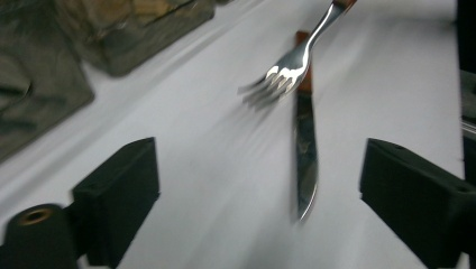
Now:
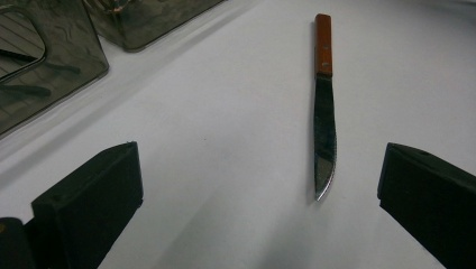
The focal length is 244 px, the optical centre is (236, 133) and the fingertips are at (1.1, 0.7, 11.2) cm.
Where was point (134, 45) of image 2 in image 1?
[118, 71]
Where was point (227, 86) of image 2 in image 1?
[211, 108]
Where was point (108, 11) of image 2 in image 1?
[91, 38]
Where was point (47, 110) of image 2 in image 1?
[34, 141]
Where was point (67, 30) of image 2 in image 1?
[52, 62]
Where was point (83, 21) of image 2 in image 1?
[67, 52]
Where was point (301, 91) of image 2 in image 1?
[283, 109]
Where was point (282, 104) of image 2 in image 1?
[264, 124]
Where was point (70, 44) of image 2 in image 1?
[55, 75]
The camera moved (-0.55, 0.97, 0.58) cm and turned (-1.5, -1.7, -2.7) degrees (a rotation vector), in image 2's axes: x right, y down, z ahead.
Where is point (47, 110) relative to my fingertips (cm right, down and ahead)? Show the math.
Same point in image 1: (34, 141)
Lens distortion: small
Without the rotation = (34, 141) rotated by (1.5, 1.7, 2.7) degrees = (46, 125)
Disparity in y = 125 - 110 = 15 px
Pixels from centre = 125 - 133 = -8 px
Depth = (focal length · move down - pixels from centre · move ahead) / disparity = (244 · 0.97 - (-8) · 0.58) / 15 = (236.68 - (-4.64)) / 15 = 241.32 / 15 = 16.1 cm
Right of the camera ≈ -12.6 cm
Down from the camera ≈ -1.6 cm
From the fingertips = (right, down, depth) - fingertips = (-12.6, -1.6, 16.1) - (1.1, 0.7, 11.2) = (-13.7, -2.3, 4.9) cm
Between the fingers? no
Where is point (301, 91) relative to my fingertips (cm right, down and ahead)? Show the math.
Same point in image 1: (283, 109)
Lens distortion: small
Without the rotation = (283, 109) rotated by (1.5, 1.7, 2.7) degrees = (292, 105)
Disparity in y = 105 - 91 = 14 px
Pixels from centre = 105 - 133 = -28 px
Depth = (focal length · move down - pixels from centre · move ahead) / disparity = (244 · 0.97 - (-28) · 0.58) / 14 = (236.68 - (-16.24)) / 14 = 252.92 / 14 = 18.1 cm
Right of the camera = (x - centre x) · depth / focal length = (301 - 236) · 18.1 / 244 = 4.8 cm
Down from the camera = (y - centre y) · depth / focal length = (91 - 133) · 18.1 / 244 = -3.1 cm
From the fingertips = (right, down, depth) - fingertips = (4.8, -3.1, 18.1) - (1.1, 0.7, 11.2) = (3.7, -3.8, 6.9) cm
Between the fingers? no
